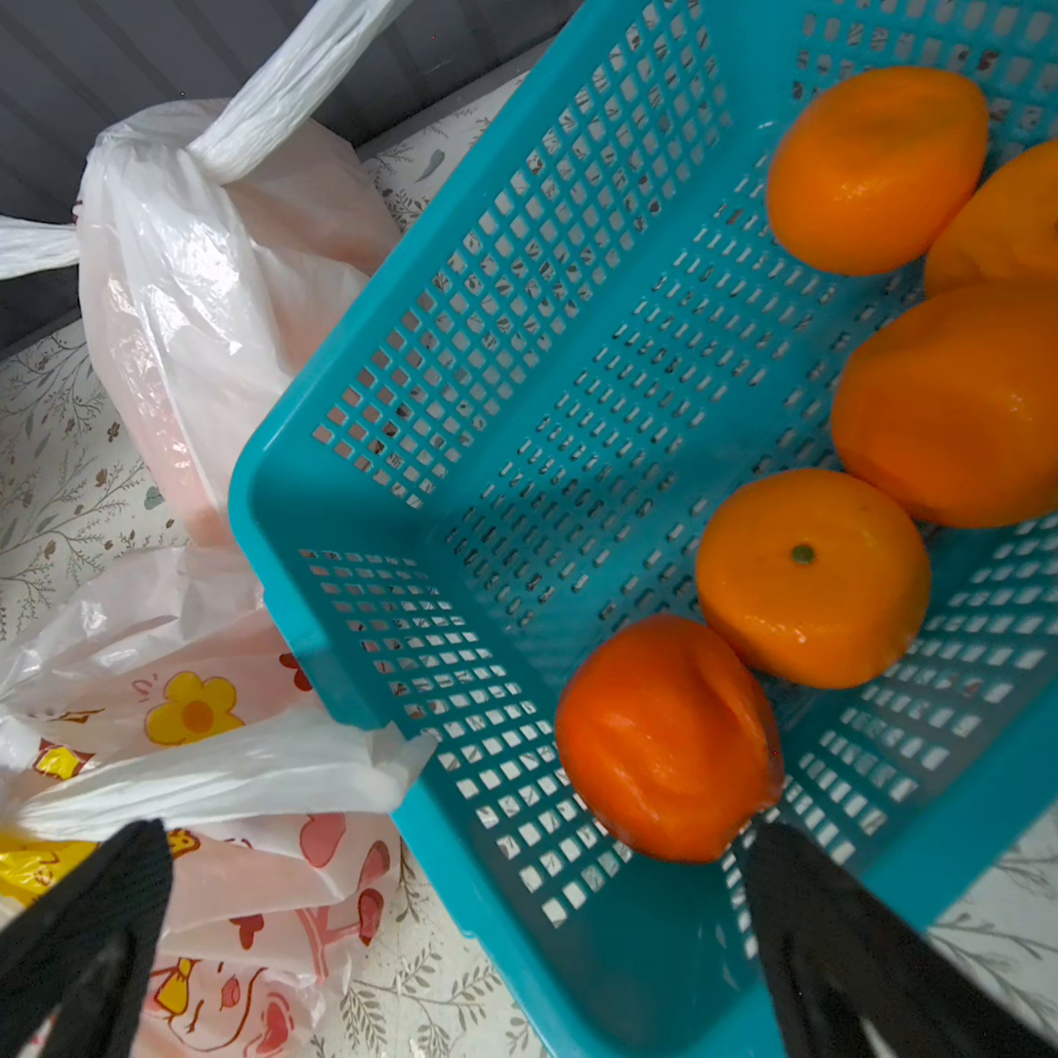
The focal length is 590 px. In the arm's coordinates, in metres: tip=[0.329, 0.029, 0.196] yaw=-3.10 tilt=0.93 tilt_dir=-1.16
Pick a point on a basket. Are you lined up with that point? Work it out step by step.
Basket: at (468, 367)
Going straight down, the gripper lands at: (621, 817)
Offset right in the image ≈ -0.060 m
Offset up in the image ≈ 0.188 m
Image right, in the arm's axes = (cos(yaw), sin(yaw)) = (cos(-3.10), sin(-3.10)) = (-0.999, -0.042)
Image up, in the arm's axes = (-sin(yaw), cos(yaw)) = (0.042, -0.999)
Move = offset right × image right + offset up × image up = -0.060 × (-0.999, -0.042) + 0.188 × (0.042, -0.999) = (0.068, -0.185) m
Target = tip + move = (0.329, 0.029) + (0.068, -0.185) = (0.397, -0.156) m
Distance to move = √(0.068² + (-0.185)²) = 0.197 m
Lined up (within 0.02 m)? 0.197 ≥ 0.02, so no
